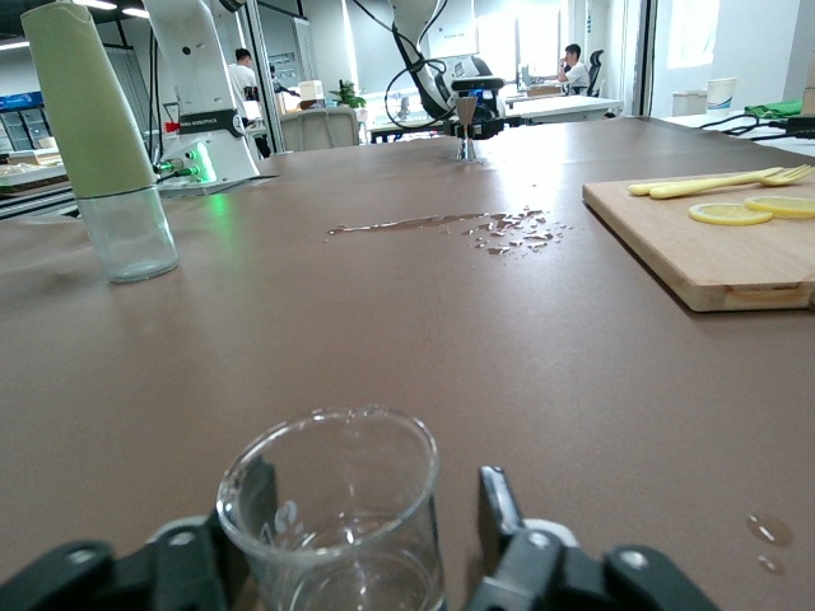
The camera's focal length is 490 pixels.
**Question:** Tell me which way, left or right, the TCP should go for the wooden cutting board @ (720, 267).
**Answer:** right

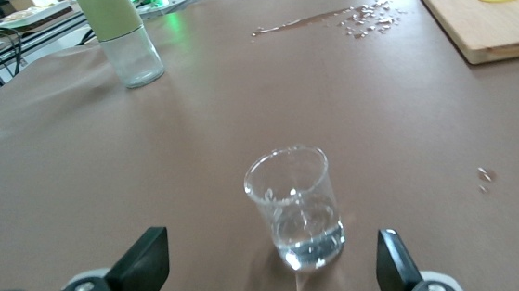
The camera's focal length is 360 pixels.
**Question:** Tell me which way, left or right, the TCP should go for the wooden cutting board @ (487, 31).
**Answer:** right

